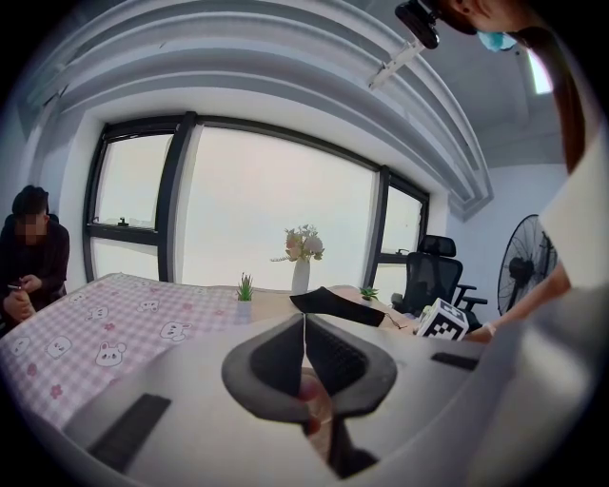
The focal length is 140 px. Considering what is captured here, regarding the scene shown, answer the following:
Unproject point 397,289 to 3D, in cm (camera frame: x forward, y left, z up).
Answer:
(152.9, -112.9, -57.2)

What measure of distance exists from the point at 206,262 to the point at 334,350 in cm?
111.9

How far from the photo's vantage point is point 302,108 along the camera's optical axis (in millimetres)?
685

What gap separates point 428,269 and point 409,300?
31.7 cm

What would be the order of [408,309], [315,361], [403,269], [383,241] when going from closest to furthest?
[315,361]
[408,309]
[383,241]
[403,269]

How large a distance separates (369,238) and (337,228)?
14.32 inches

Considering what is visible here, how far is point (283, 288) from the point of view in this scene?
111.6 cm

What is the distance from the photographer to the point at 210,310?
0.423m

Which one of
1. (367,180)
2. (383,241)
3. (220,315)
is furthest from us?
(383,241)

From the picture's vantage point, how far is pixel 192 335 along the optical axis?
29.1 centimetres

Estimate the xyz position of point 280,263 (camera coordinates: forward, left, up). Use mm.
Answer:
(1088, 185, -164)

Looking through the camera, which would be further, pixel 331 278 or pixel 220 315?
pixel 331 278

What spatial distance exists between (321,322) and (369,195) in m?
1.443

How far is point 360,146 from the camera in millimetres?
995

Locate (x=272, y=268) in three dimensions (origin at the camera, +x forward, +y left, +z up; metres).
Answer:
(1.074, 0.242, -0.199)

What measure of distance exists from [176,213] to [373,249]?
1.629 metres

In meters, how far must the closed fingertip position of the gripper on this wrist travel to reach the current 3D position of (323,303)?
0.524

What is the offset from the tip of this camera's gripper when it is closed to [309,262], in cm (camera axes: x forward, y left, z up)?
(51.1, -1.5, -3.1)

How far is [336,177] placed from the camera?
3.776 ft

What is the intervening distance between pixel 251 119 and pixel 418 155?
58.01 inches

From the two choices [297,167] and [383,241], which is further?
[383,241]

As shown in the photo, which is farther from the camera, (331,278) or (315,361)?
(331,278)

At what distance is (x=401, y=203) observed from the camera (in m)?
1.391

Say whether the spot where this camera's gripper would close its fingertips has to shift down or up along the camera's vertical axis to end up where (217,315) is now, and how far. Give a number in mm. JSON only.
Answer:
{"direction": "down", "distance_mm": 190}

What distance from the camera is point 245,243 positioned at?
0.993 meters

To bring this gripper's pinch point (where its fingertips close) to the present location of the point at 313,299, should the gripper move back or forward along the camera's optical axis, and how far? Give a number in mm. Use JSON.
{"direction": "forward", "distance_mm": 497}

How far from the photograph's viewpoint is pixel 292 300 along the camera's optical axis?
570 mm
